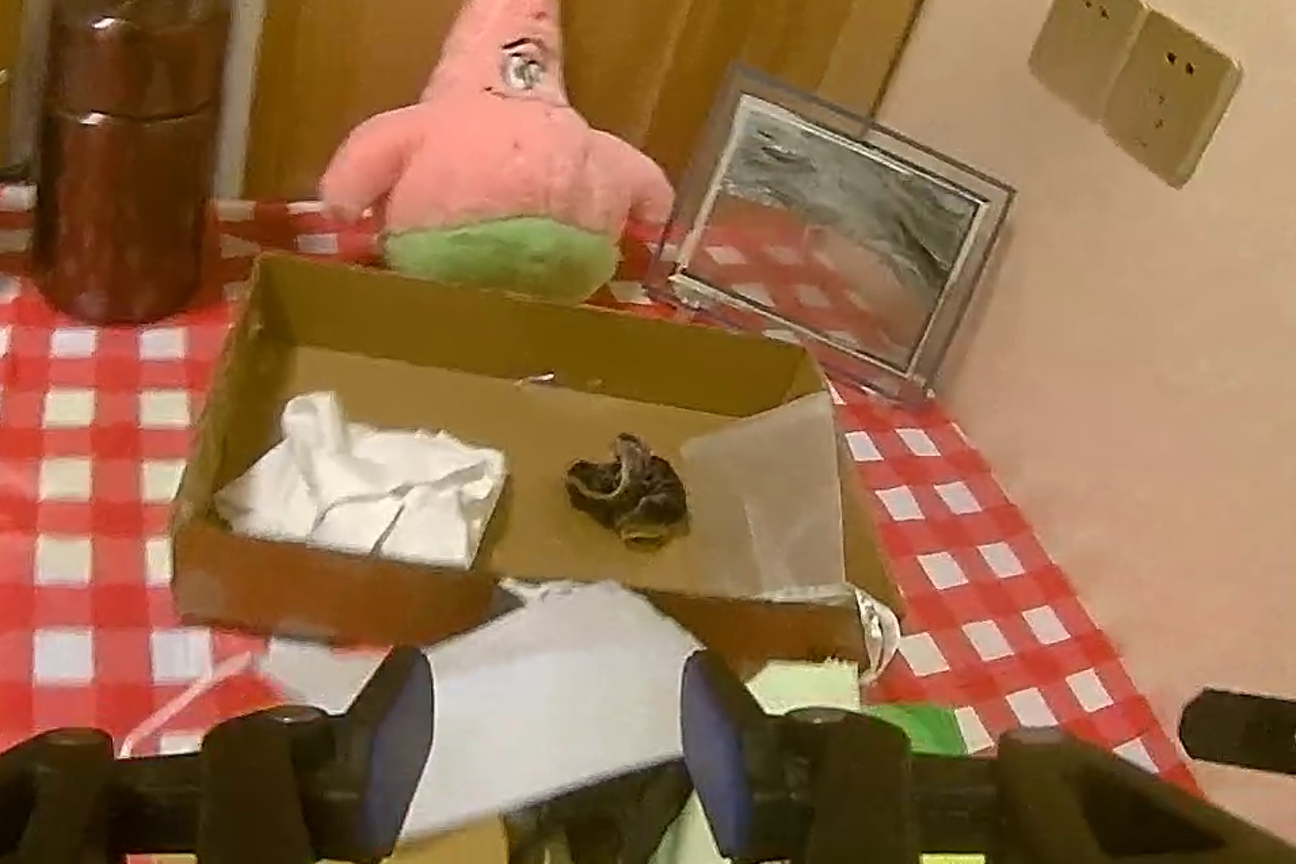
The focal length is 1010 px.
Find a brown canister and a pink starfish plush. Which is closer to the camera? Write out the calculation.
Brown canister: pixel (140, 40), depth ~ 47.0 cm
Pink starfish plush: pixel (494, 181), depth ~ 58.9 cm
Depths: 47.0 < 58.9
Answer: brown canister
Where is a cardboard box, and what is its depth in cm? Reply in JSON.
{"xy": [411, 353], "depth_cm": 60.0}
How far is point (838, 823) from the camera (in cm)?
7.9
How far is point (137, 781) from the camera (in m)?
0.091
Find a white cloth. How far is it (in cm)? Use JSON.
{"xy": [351, 487], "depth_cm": 46.0}
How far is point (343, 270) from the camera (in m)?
0.563
